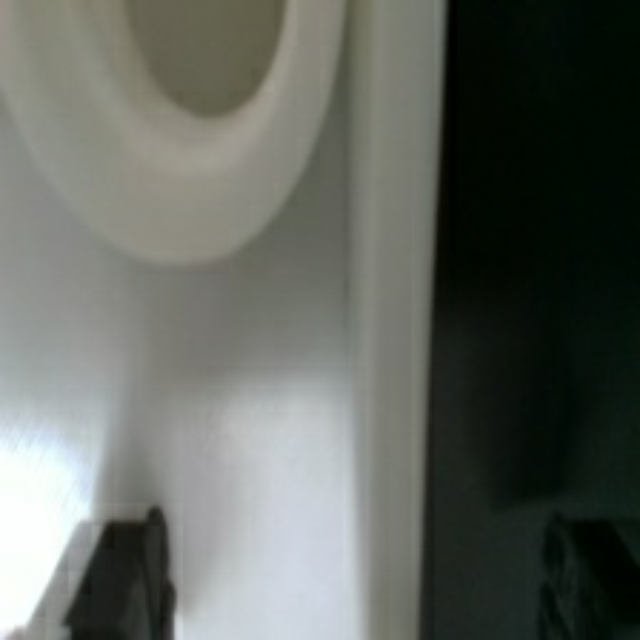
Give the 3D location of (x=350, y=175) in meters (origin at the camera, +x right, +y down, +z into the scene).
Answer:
(0.004, -0.013, 0.076)

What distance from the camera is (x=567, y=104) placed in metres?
0.076

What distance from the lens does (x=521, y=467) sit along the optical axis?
91mm

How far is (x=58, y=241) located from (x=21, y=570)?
41mm

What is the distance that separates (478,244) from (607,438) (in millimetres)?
37

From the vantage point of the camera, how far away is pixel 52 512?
3.42 inches

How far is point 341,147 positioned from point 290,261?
0.014m

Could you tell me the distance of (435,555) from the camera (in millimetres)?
94

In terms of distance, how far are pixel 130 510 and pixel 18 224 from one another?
3.5 cm

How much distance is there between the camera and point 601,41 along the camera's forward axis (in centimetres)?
7.4

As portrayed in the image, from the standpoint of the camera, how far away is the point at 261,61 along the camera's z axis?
0.231 feet

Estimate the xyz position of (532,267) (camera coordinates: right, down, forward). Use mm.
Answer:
(38, -5, 82)

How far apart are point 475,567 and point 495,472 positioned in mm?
13

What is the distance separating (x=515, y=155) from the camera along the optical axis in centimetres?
7.7

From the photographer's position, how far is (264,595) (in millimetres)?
93

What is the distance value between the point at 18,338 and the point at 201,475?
0.112ft

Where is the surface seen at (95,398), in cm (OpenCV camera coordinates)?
(-4.2, 0.9, 8.2)

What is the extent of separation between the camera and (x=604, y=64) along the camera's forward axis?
0.075 metres
